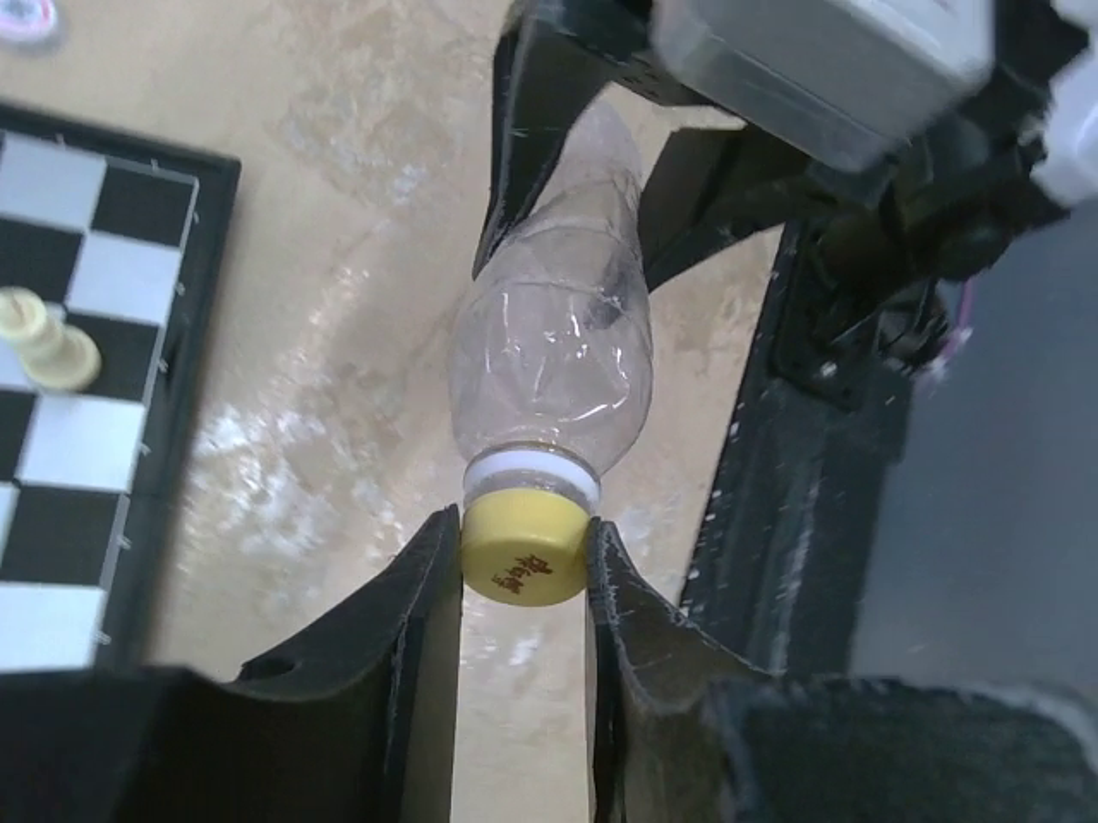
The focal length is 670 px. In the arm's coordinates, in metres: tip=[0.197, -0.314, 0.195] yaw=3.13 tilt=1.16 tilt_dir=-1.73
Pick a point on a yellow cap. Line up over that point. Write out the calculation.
Yellow cap: pixel (524, 558)
Where the gripper would land: (523, 527)
Offset right in the image ≈ -0.003 m
Offset up in the image ≈ -0.007 m
Image right, in the arm's axes = (cos(yaw), sin(yaw)) = (cos(3.13), sin(3.13)) = (-1.000, 0.012)
Image up, in the arm's axes = (-sin(yaw), cos(yaw)) = (-0.012, -1.000)
Move = offset right * image right + offset up * image up = -0.003 * (-1.000, 0.012) + (-0.007) * (-0.012, -1.000) = (0.003, 0.007) m
New position = tip + move = (0.197, -0.314) + (0.003, 0.007) = (0.200, -0.307) m
Distance to move = sqrt(0.003^2 + 0.007^2) = 0.008 m
Lined up already (within 0.02 m)? 0.008 < 0.02, so yes
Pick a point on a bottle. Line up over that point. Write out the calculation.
Bottle: pixel (551, 355)
Where the gripper would land: (523, 527)
Offset right in the image ≈ 0.007 m
Offset up in the image ≈ 0.041 m
Image right, in the arm's axes = (cos(yaw), sin(yaw)) = (cos(3.13), sin(3.13)) = (-1.000, 0.012)
Image up, in the arm's axes = (-sin(yaw), cos(yaw)) = (-0.012, -1.000)
Move = offset right * image right + offset up * image up = 0.007 * (-1.000, 0.012) + 0.041 * (-0.012, -1.000) = (-0.007, -0.041) m
New position = tip + move = (0.197, -0.314) + (-0.007, -0.041) = (0.190, -0.355) m
Distance to move = sqrt((-0.007)^2 + (-0.041)^2) = 0.042 m
Lined up already (within 0.02 m)? 0.042 >= 0.02, so no
